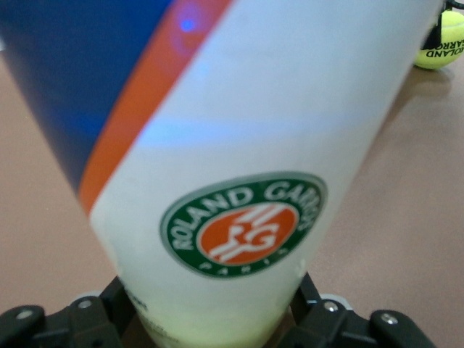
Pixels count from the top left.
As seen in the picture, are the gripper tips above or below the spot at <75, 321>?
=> In the picture, the gripper tips are above the spot at <75, 321>.
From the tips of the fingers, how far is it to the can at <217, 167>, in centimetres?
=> 12.5 centimetres away.
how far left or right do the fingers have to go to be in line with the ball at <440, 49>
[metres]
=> It's 0.268 metres right.
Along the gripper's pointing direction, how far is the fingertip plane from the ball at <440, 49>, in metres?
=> I'd say 0.203 metres.
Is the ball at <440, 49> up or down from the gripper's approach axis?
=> You'd move up.
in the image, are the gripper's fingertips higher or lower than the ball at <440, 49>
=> The gripper's fingertips are lower in the image.
